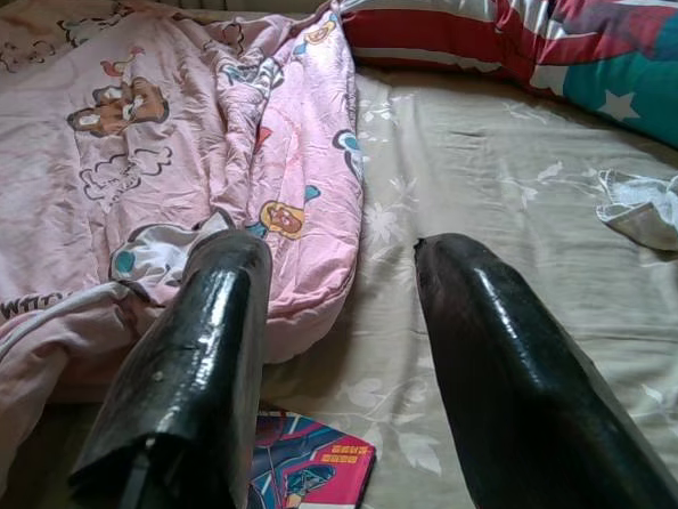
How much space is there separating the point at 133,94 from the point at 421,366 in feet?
2.51

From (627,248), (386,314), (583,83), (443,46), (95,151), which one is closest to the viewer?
(386,314)

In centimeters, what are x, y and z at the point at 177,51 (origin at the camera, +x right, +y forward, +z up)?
(-37.6, 104.7, 46.9)

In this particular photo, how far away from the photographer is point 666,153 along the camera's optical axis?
31.36 inches

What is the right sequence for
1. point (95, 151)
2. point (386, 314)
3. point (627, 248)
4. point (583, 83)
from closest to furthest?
point (386, 314), point (627, 248), point (95, 151), point (583, 83)

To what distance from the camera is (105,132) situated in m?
0.79

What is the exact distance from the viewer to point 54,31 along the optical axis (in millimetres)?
1085

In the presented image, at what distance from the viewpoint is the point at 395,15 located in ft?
3.15

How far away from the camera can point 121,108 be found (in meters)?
0.85

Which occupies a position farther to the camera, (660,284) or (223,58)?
(223,58)

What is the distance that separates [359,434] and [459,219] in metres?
0.36

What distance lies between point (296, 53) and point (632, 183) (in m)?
0.70

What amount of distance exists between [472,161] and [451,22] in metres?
0.36

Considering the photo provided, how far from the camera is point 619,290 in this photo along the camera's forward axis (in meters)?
0.58

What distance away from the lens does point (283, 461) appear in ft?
1.31

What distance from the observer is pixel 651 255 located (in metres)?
0.63

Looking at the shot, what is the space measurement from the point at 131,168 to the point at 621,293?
716mm

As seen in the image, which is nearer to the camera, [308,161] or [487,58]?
[308,161]

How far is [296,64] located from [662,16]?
66.3 cm

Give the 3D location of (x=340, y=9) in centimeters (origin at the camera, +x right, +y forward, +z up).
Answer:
(0.1, 102.2, 55.2)

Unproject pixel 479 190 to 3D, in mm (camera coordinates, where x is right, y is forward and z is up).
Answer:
(219, 721, 101)

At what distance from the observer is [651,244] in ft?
2.09

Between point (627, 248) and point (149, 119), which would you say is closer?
point (627, 248)
